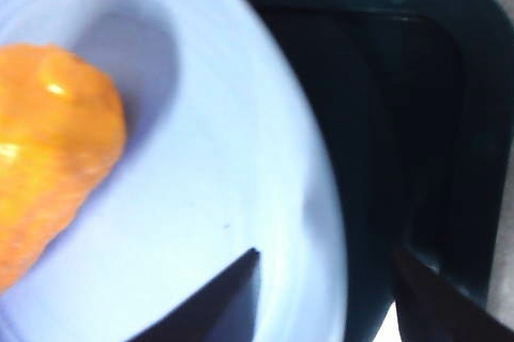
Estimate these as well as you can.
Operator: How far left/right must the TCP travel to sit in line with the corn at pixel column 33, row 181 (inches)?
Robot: 3.2 inches to the left
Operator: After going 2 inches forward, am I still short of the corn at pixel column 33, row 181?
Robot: no
